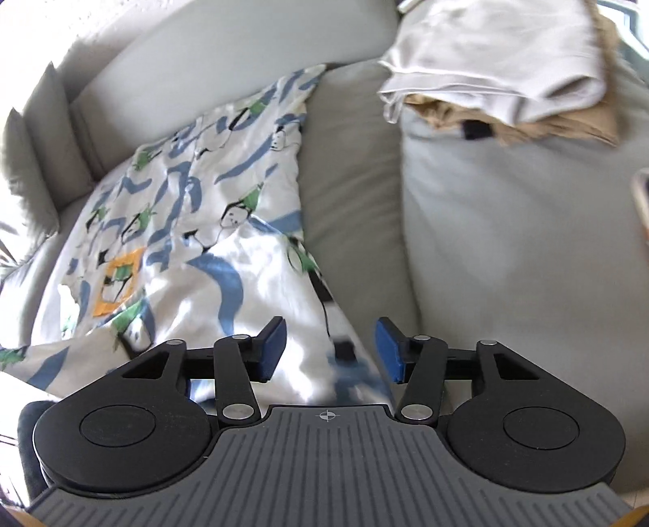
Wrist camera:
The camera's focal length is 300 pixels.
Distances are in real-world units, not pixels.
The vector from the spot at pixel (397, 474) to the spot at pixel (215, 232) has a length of 0.334 m.
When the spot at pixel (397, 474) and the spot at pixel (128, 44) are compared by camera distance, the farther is the spot at pixel (128, 44).
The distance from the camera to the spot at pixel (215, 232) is 0.333 m.
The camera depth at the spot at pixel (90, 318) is 0.343 m.
